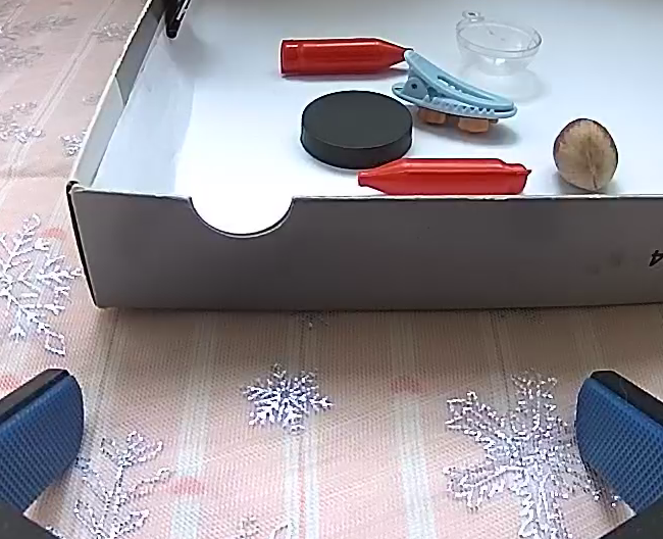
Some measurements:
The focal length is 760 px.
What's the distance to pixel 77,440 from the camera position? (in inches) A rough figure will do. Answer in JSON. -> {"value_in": 6}
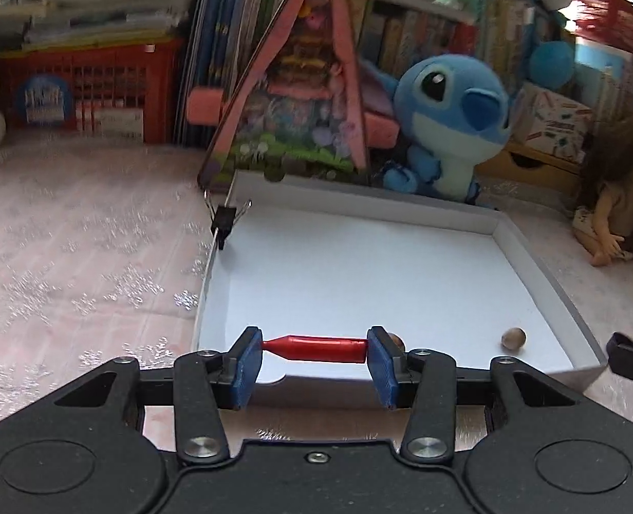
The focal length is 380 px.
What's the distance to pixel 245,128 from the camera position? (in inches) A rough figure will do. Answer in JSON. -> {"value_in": 14}
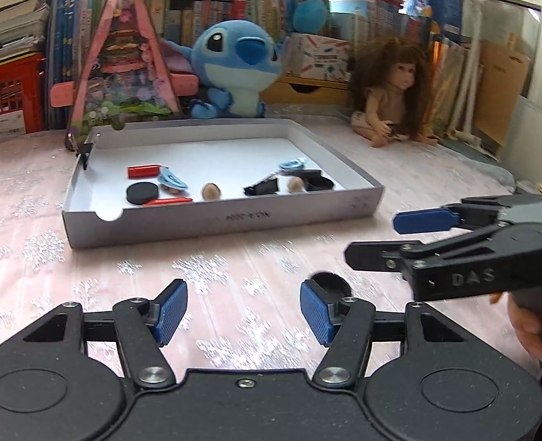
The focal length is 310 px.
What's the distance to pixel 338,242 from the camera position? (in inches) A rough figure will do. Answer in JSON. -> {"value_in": 11}
